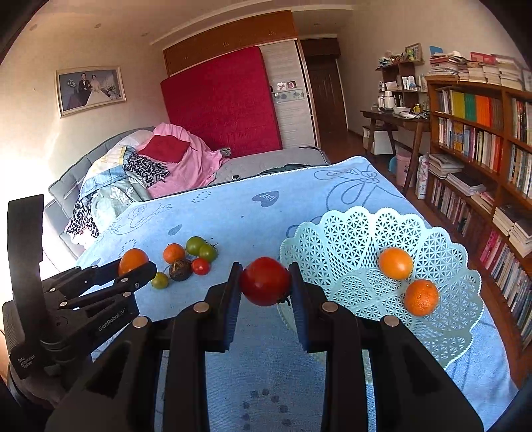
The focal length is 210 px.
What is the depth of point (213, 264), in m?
0.312
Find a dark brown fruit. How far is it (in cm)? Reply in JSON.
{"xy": [180, 270], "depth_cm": 28.4}
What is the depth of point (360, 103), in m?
3.349
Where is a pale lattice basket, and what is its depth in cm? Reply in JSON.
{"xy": [349, 229], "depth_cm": 24.8}
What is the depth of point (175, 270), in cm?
28.3
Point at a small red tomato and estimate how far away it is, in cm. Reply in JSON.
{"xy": [201, 266], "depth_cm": 28.5}
